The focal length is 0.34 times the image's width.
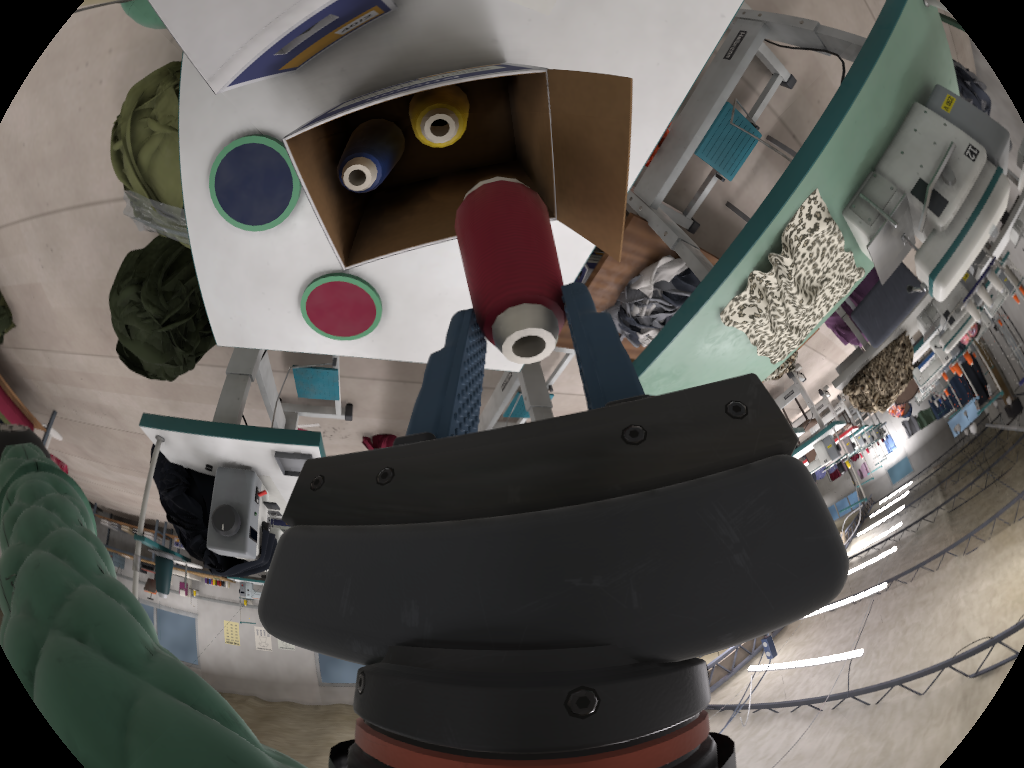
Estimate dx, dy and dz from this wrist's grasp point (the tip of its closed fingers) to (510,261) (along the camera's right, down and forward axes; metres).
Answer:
(-0.005, -0.021, -0.012)

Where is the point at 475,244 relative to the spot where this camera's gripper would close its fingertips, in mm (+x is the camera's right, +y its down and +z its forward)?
(-22, -36, 4)

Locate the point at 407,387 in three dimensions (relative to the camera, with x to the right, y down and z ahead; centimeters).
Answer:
(-57.1, 1.9, 183.6)

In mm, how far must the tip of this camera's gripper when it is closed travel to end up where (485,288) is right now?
21

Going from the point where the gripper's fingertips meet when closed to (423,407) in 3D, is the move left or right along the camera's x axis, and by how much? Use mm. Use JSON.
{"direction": "left", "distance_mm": 31}

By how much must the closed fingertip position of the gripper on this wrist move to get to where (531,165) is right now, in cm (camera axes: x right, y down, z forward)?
(1.3, -16.3, 11.5)

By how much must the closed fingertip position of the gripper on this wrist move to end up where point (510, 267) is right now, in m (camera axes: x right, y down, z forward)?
(-0.005, -0.017, -0.014)

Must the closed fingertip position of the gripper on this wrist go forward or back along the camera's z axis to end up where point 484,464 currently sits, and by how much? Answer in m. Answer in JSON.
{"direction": "back", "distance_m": 0.086}

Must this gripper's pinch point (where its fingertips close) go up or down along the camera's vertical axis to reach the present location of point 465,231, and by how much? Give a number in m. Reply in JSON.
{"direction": "up", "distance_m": 0.049}

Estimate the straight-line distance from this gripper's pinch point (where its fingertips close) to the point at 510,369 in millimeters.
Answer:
478

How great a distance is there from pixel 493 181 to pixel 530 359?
4.64 inches

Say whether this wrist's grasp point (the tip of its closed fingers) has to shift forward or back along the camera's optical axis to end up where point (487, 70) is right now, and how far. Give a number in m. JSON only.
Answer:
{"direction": "forward", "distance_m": 0.022}

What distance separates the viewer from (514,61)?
0.232m

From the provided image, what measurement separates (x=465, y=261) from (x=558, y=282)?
0.051 meters

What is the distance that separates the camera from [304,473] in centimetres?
7.6

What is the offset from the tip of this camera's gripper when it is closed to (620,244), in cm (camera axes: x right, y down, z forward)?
(6.2, -5.5, 4.3)

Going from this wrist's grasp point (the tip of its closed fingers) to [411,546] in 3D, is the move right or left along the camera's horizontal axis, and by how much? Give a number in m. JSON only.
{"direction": "left", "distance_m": 0.022}

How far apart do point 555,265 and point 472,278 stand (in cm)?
3.8

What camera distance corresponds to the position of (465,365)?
0.118m

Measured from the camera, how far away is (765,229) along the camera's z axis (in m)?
0.438
